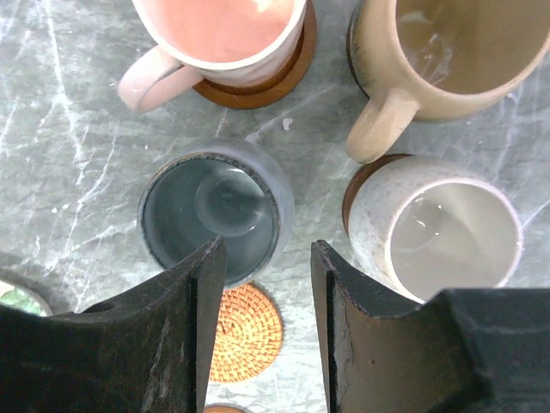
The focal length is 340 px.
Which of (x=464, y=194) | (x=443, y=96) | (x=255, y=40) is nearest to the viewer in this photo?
(x=443, y=96)

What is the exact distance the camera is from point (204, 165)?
0.814ft

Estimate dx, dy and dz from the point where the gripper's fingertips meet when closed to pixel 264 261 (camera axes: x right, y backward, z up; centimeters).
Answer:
(-0.7, -4.2, -1.5)

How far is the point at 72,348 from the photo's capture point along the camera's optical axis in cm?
4.8

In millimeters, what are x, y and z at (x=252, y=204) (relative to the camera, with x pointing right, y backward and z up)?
(-23, -268, 0)

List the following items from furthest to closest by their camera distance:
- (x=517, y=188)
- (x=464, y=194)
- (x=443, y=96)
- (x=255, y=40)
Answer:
(x=517, y=188), (x=255, y=40), (x=464, y=194), (x=443, y=96)

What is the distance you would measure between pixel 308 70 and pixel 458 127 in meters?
0.13

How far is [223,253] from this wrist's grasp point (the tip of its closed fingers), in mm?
23

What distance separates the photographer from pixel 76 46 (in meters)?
0.26

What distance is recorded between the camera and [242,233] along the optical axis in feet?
0.88

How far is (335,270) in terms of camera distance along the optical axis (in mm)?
102

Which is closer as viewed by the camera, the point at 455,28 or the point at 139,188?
the point at 455,28

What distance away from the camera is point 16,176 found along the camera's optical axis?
10.97 inches

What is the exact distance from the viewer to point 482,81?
191 mm

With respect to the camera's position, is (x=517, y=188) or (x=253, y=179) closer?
(x=253, y=179)

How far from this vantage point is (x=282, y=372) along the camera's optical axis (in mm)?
306

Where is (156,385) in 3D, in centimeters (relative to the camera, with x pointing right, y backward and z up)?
(-2.7, -7.2, -3.9)

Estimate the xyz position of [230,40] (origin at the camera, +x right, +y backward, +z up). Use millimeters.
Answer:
(-37, -247, 120)

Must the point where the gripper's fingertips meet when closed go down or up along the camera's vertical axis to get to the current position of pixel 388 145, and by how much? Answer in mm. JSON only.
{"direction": "up", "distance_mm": 49}

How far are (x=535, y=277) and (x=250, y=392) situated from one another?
27.2 cm

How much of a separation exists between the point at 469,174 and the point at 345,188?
0.10 m

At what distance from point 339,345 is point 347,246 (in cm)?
20.2

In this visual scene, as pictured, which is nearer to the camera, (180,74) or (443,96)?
(443,96)

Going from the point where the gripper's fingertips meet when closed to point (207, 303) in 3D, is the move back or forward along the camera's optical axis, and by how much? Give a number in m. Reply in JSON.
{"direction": "back", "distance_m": 0.031}

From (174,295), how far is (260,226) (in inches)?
7.08

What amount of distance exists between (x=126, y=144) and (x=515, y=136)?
0.31 m

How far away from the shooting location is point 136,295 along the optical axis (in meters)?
0.08
